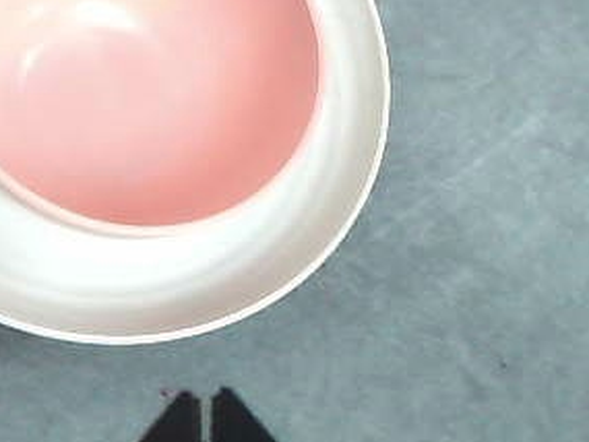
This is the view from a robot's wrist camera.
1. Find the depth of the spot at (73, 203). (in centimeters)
Its depth is about 29.4 centimeters.
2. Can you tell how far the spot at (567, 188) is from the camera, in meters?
The camera is 0.390 meters from the spot at (567, 188).
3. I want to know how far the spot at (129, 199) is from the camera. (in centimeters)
It's about 30.4 centimeters away.
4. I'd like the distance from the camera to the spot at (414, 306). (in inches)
Approximately 13.8 inches.
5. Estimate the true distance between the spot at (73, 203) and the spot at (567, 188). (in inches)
About 8.0 inches apart.
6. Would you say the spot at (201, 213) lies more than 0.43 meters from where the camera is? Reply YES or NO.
NO.
